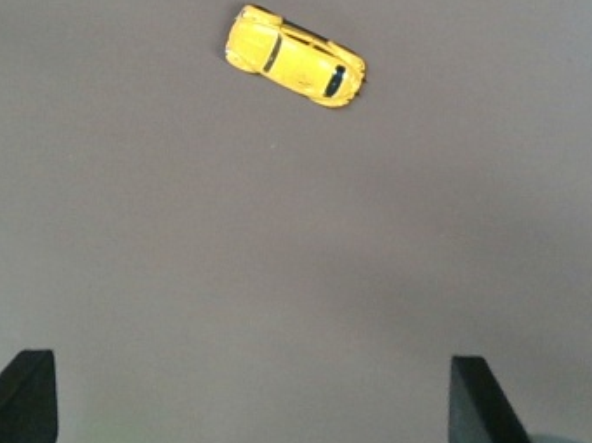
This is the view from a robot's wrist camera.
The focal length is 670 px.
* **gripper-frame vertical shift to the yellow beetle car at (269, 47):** 7.7 cm up.
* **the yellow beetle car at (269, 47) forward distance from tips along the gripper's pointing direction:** 34.3 cm.
